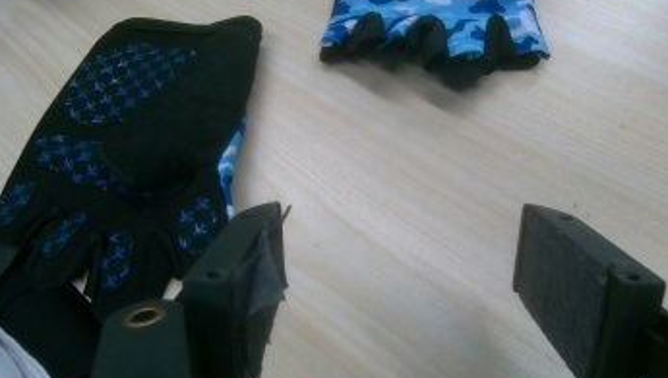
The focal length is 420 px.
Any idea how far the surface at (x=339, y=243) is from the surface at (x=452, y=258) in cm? around 3.7 cm
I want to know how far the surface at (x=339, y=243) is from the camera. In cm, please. around 14.0 cm
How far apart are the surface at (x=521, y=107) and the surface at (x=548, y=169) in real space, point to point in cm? around 2.9 cm
